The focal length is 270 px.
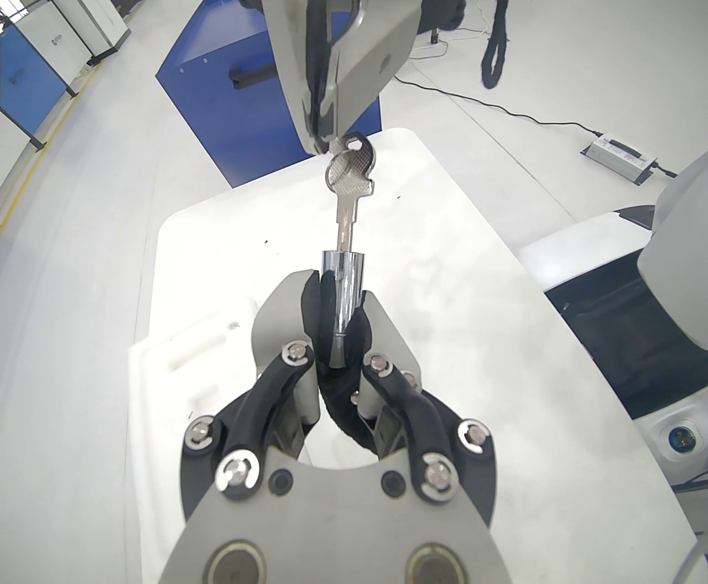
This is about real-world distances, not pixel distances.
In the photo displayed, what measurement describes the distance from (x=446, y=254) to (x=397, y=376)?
360 mm

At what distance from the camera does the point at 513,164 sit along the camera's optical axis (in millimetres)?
1237

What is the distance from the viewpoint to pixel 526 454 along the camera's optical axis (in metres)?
0.267

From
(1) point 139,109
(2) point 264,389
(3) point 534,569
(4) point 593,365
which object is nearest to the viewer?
(2) point 264,389

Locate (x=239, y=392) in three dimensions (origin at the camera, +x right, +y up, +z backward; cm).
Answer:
(-12.8, -12.3, -33.6)

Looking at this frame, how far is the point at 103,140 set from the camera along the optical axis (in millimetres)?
2340

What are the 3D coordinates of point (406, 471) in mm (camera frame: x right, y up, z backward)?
(16, -41, -60)

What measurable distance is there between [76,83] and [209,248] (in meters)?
5.677

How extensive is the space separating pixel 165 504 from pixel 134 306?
1351mm

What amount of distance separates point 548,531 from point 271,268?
19.03 inches

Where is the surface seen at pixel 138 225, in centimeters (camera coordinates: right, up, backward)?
(-125.8, 44.6, -161.1)

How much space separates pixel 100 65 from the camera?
3.844 m

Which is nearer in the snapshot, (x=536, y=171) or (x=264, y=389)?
(x=264, y=389)

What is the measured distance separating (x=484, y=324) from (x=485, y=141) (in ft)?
4.712

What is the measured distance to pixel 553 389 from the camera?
0.288 metres

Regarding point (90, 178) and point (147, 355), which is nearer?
point (147, 355)

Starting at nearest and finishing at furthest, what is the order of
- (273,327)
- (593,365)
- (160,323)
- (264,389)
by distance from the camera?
1. (264,389)
2. (273,327)
3. (593,365)
4. (160,323)

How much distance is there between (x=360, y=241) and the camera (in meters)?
0.448

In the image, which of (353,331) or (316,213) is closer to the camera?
(353,331)

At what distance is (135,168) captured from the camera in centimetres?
194.8

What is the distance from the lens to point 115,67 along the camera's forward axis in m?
3.505

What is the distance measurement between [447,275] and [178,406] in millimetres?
416

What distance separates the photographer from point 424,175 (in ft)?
1.592
